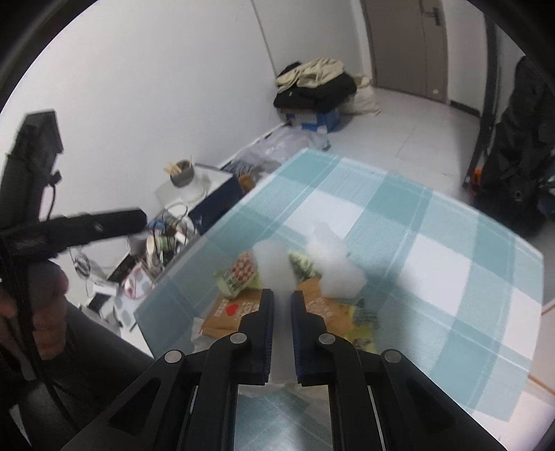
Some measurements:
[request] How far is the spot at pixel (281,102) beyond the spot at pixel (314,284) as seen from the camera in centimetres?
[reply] By about 83.5 centimeters.
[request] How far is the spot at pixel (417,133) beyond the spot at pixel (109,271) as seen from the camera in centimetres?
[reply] By about 25.3 centimeters.
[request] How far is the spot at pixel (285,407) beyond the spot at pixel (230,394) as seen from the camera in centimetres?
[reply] By about 8.8 centimeters.
